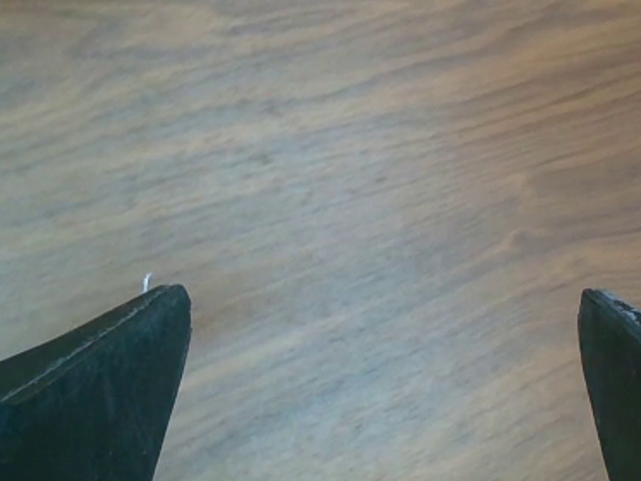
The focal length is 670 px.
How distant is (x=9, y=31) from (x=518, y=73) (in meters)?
0.22

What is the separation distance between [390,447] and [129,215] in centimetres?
14.5

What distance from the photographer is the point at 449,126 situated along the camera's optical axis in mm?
305

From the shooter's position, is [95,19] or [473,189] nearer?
[95,19]

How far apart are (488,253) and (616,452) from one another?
7.68 inches

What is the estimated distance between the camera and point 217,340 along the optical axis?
0.28 metres

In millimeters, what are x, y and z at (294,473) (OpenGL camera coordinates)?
(-10, -95, -284)

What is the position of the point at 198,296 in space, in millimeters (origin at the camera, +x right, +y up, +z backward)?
(-47, -22, -277)

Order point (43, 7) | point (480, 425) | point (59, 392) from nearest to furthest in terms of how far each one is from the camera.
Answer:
point (59, 392)
point (43, 7)
point (480, 425)

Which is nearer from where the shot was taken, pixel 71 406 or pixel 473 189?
pixel 71 406

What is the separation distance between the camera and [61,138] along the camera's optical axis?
26.6 cm

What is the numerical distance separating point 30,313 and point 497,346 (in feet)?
0.64

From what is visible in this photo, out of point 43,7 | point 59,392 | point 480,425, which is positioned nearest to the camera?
point 59,392

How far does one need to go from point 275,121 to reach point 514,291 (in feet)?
0.45

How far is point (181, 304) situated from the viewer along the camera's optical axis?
15.1 centimetres

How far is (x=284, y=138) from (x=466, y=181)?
0.285 feet

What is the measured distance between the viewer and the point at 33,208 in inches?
10.36

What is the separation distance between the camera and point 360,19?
0.972ft

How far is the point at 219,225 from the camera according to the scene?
0.915 feet

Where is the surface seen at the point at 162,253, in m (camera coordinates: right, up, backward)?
(-0.061, -0.005, -0.274)

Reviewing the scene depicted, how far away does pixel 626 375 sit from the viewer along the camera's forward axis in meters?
0.11

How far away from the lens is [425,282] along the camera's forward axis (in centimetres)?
30.0
